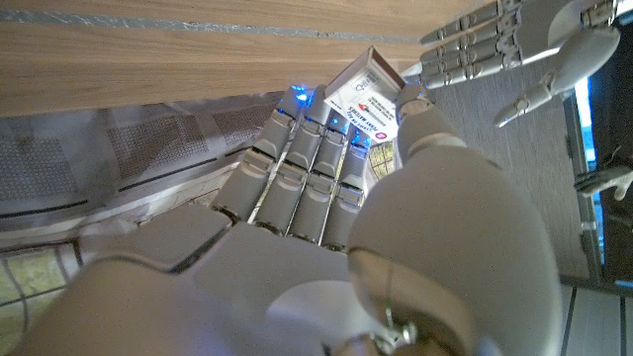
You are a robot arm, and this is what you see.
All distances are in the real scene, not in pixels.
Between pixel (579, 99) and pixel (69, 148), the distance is 79.9 in.
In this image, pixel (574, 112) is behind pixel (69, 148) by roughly 30.4 in.
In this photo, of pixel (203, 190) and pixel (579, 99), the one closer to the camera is pixel (203, 190).
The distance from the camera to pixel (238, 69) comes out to 18.4 in.
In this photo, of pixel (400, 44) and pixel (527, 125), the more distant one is pixel (527, 125).
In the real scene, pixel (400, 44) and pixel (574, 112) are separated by 51.0 in, point to point.
